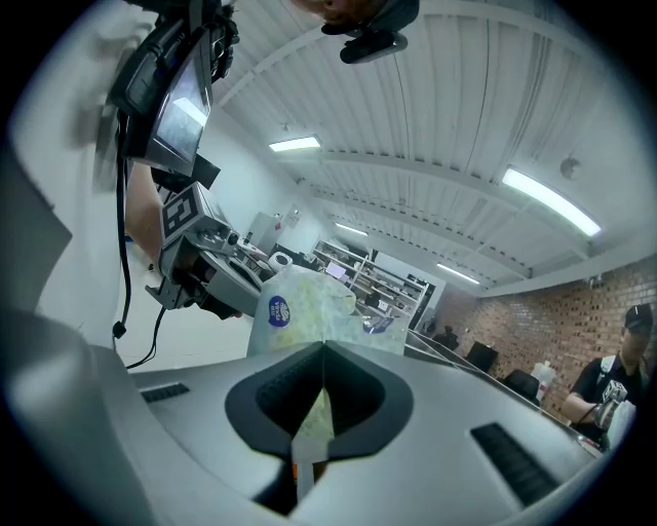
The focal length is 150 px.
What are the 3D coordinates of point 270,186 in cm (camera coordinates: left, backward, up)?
(127.6, -316.6, 170.4)

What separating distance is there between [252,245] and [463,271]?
16.273ft

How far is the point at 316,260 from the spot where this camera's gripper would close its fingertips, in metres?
3.407

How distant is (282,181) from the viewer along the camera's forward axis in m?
3.316

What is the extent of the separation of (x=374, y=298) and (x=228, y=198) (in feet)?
11.912

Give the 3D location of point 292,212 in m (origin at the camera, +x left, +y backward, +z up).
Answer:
(0.889, -3.747, 1.264)

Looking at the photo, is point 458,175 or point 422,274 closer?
point 458,175

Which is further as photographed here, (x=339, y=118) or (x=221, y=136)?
(x=221, y=136)

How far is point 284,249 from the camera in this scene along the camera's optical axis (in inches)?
107.23

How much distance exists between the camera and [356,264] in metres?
3.992

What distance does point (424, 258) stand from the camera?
11.541ft

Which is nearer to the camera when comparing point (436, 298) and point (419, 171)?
point (419, 171)

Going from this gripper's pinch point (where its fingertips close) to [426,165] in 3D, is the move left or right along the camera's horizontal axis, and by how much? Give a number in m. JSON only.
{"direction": "right", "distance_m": 1.194}

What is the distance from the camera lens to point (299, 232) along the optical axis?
13.667 feet

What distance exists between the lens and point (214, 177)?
201.0cm

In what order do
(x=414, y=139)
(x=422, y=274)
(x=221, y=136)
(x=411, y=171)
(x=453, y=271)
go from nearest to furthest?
1. (x=414, y=139)
2. (x=411, y=171)
3. (x=221, y=136)
4. (x=453, y=271)
5. (x=422, y=274)

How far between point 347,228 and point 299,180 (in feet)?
5.857

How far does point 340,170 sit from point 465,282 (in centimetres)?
427.1

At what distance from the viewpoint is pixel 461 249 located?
8.490ft

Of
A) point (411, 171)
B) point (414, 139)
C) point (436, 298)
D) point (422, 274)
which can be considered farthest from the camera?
point (436, 298)

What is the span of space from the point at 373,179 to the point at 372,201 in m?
0.727

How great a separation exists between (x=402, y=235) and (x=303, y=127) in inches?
123.45

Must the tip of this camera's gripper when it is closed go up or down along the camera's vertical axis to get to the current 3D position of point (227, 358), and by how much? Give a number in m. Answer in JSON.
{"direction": "down", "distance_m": 0.823}

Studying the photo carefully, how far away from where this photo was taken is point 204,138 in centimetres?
187.5

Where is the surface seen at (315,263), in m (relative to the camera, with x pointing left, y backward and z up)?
(0.269, -3.518, -0.026)

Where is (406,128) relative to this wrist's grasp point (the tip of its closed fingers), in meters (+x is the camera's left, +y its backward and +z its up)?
(-0.838, -1.129, 1.466)

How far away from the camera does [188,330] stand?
1.139 m
